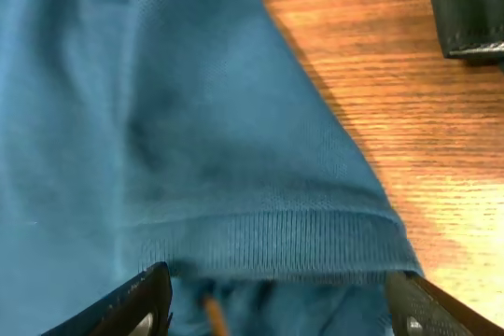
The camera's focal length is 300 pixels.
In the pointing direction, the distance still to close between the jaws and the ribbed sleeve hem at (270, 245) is 0.016 metres.
